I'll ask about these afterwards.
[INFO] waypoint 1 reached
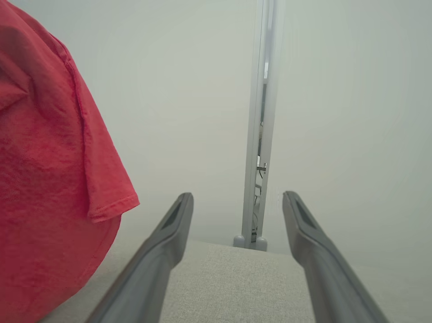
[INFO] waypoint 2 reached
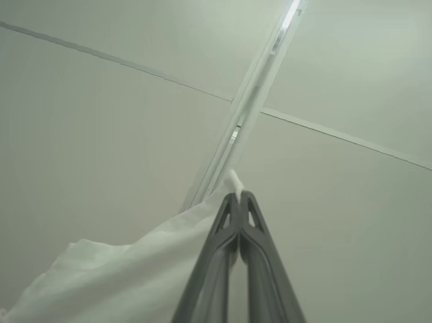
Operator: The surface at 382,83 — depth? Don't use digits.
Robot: twenty inches
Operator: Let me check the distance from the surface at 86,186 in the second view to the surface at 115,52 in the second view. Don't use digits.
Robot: fifteen inches
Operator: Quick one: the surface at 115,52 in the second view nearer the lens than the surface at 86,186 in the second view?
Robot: nope
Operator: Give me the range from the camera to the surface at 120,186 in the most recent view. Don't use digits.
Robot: twenty-two inches
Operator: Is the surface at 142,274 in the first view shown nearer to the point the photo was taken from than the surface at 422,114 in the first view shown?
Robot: yep
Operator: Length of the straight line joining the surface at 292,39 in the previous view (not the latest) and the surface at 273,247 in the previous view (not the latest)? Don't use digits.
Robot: twenty-five inches
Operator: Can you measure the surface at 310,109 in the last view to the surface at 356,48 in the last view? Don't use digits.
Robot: eight inches
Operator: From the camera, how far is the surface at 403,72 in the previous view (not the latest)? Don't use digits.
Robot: twenty-one inches
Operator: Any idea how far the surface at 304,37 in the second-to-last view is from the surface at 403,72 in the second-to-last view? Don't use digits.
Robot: eleven inches
